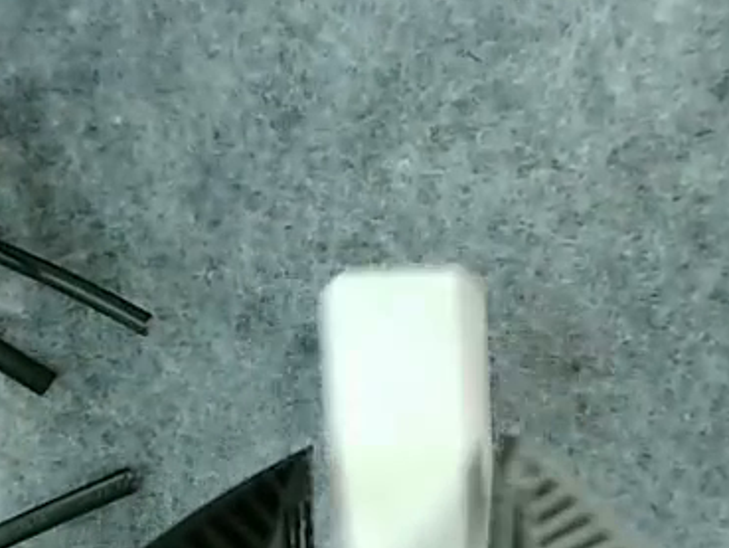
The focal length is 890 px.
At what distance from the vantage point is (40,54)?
0.157m

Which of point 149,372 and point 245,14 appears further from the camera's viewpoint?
point 149,372

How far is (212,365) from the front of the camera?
0.564ft

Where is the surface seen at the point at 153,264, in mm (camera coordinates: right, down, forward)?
(-39, -2, 167)

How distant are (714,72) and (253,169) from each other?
7.8 cm

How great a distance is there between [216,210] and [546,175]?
59 mm

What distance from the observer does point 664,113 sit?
15.0 centimetres

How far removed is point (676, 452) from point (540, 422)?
2.6cm

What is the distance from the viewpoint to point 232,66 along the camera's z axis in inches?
6.07

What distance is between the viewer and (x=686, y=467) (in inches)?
6.68

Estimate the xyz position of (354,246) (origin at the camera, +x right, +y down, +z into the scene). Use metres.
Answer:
(-0.002, -0.005, 0.162)

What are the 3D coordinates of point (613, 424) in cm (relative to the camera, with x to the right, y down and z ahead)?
(4.7, 2.9, 16.8)

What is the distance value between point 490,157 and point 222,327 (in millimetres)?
59

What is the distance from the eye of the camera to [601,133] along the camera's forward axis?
0.152 m

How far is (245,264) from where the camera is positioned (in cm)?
16.5

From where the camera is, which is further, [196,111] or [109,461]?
[109,461]

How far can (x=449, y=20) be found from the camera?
0.487 ft

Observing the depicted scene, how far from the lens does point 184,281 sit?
16.7 cm

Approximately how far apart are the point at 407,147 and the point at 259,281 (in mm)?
37

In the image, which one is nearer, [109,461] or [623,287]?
[623,287]

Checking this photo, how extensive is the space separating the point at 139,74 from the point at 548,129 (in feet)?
0.230
